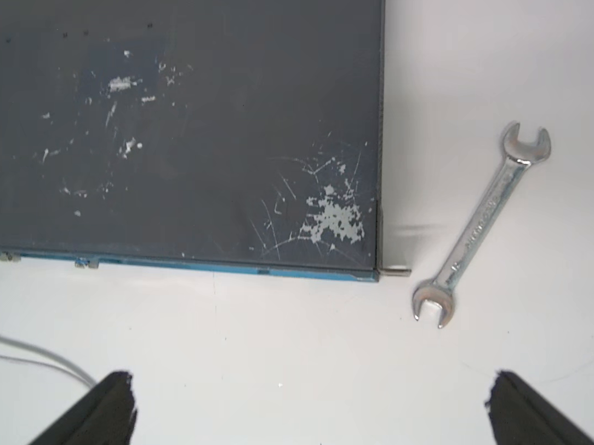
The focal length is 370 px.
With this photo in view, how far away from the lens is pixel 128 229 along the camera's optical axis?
277mm

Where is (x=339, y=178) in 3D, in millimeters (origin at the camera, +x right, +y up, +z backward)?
(28, 28, -240)

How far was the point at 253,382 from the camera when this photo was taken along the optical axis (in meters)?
0.277

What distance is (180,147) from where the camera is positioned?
0.279 m

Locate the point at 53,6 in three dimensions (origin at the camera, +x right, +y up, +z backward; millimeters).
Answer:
(-238, 198, -350)

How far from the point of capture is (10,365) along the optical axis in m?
0.334

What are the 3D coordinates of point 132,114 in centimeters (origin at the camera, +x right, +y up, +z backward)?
(-13.3, 8.3, -29.9)

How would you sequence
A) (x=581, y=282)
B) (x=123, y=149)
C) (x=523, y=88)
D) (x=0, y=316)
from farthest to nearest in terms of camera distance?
(x=0, y=316) → (x=123, y=149) → (x=523, y=88) → (x=581, y=282)

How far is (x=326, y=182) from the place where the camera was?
24.2cm

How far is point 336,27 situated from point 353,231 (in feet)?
0.472

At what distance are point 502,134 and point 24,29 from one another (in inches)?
17.45

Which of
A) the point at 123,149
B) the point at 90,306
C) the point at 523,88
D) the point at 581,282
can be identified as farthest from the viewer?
the point at 90,306

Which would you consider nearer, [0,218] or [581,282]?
[581,282]

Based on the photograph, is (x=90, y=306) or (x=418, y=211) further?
(x=90, y=306)

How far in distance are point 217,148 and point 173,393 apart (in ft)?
0.567

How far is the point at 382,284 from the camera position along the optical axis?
0.264m

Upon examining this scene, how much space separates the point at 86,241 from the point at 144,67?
0.140 metres

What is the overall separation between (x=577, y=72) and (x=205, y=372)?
34.2cm

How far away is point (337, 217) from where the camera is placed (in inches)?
9.30

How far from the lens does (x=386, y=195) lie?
27.4 centimetres

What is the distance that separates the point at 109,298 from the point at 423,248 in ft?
0.839

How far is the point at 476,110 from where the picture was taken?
0.875ft
